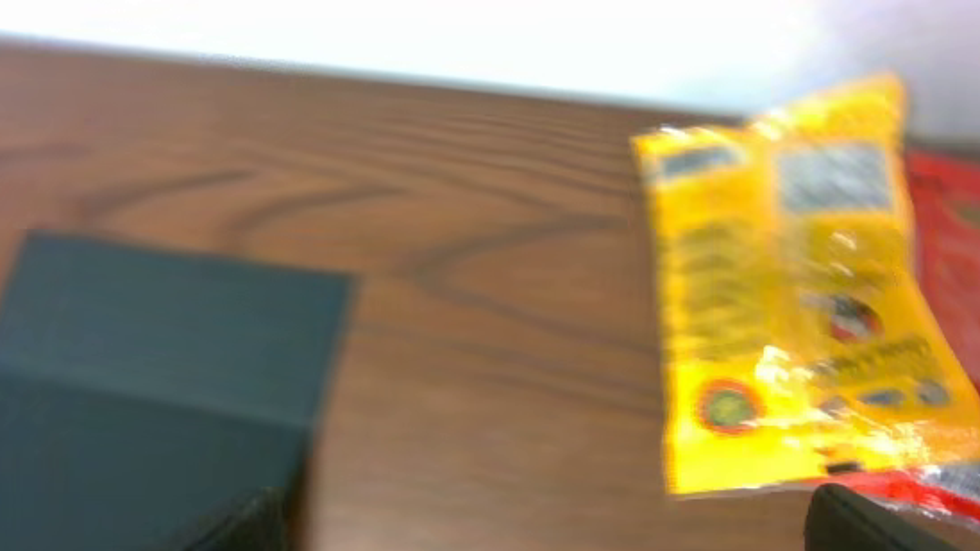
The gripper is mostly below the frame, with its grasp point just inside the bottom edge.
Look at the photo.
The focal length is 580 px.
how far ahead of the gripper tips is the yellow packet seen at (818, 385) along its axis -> 0.116 meters along the approach axis.
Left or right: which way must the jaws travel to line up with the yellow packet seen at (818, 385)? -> The yellow packet seen at (818, 385)? right.
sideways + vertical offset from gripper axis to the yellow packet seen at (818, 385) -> It's 0.105 meters right and 0.042 meters down.
